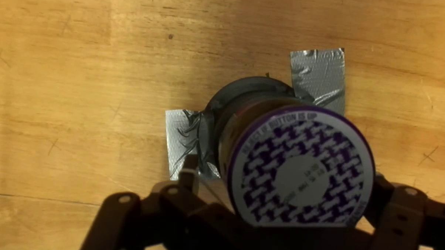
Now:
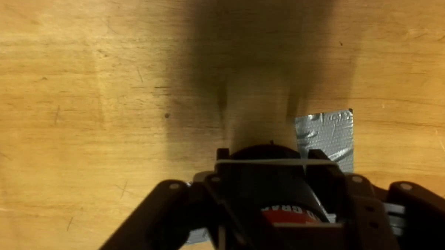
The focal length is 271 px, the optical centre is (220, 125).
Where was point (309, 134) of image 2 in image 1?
[303, 71]
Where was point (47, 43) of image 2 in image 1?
out of view
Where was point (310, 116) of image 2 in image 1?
[305, 52]
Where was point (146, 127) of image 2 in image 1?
[149, 46]
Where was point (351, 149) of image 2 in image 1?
[342, 91]
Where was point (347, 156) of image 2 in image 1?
[338, 98]
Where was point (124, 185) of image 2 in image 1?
[118, 107]
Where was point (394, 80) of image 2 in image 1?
[382, 24]
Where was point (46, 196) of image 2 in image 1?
[35, 111]
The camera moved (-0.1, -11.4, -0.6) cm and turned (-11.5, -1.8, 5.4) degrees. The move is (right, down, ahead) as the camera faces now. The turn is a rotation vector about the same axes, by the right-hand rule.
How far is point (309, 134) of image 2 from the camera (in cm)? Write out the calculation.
Same point in image 1: (303, 71)
Lens distortion: small
Corrected for the turn = (303, 71) rotated by (11.5, 1.8, -5.4) degrees = (310, 2)
Parallax in y = 2 - 134 = -132 px
Pixels from centre = 2 - 125 = -123 px
Depth = (focal length × move down - pixels from centre × move ahead) / parallax = (271 × (-11.4) - (-123) × (-0.6)) / (-132) = (-3089.4 - 73.8) / (-132) = -3163.2 / (-132) = 24.0 cm
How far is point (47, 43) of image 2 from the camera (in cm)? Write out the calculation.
Same point in image 1: out of view, so can't triangulate
Depth ≈ 20.9 cm
